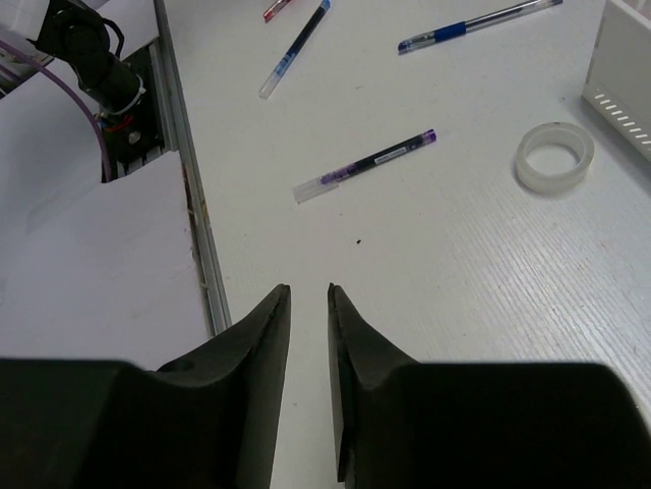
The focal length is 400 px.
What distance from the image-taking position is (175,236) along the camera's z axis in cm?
43.8

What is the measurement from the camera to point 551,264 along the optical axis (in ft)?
0.937

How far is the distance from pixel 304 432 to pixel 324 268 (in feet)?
0.444

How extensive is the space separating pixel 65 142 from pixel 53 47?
0.201m

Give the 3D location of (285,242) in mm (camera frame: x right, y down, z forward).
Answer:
(-39, -7, 383)

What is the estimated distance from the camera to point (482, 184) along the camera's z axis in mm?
326

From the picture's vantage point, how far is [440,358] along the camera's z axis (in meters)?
0.293

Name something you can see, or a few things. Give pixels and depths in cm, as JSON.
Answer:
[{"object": "purple pen", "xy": [366, 166], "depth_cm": 37.1}]

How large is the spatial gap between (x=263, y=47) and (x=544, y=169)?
0.368 metres

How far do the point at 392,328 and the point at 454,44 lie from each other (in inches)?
11.11

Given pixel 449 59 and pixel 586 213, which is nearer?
pixel 586 213

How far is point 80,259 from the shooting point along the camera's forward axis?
49.1 centimetres

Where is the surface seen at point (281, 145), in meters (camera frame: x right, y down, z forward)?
(-0.048, -0.113, 0.429)

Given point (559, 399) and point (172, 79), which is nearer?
point (559, 399)

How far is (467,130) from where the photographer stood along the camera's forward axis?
34.9 cm

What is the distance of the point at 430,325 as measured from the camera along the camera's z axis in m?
0.304

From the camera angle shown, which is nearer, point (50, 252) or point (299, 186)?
point (299, 186)

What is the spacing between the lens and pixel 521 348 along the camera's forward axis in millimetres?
274
